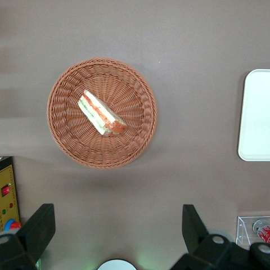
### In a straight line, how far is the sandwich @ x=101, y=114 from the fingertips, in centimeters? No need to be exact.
39

